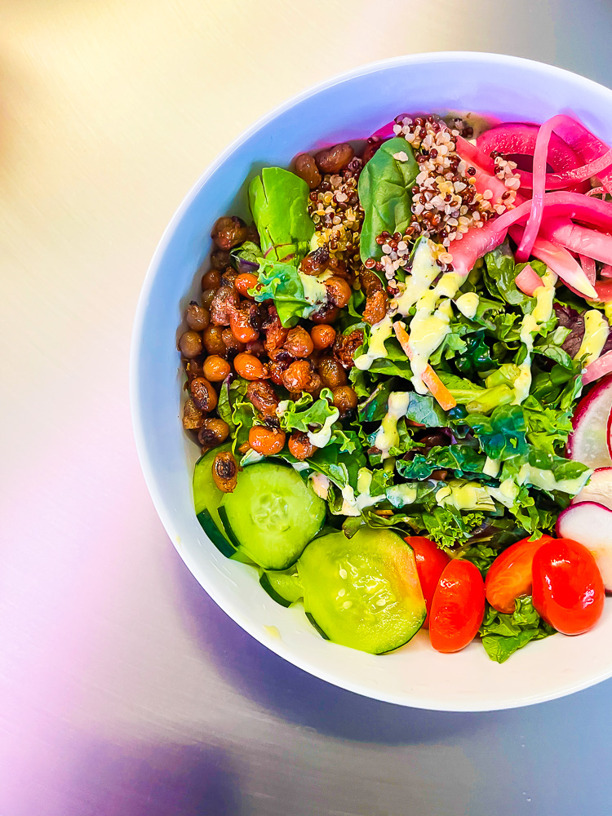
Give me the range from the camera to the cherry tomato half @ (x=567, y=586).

approx. 22 cm

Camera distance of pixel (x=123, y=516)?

approx. 26 cm

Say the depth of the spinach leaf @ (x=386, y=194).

approx. 21 cm

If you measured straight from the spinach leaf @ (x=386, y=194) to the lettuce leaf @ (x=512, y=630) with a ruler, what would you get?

approx. 14 cm

